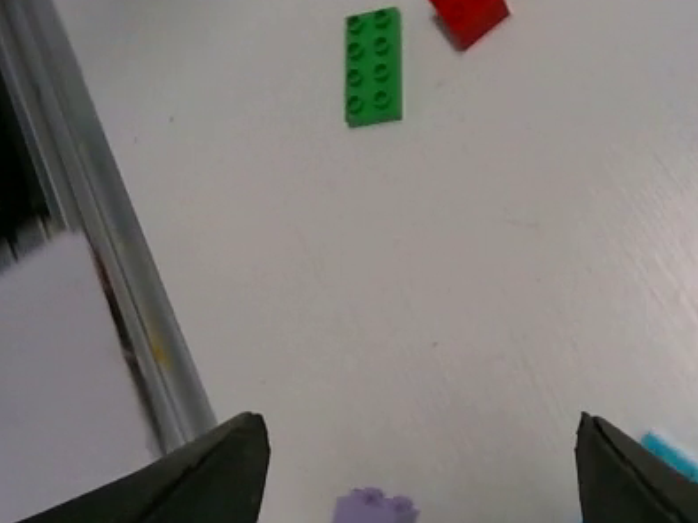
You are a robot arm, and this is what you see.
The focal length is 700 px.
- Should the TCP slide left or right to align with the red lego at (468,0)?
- Right.
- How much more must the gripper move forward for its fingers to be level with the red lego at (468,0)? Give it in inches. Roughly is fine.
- 11 in.
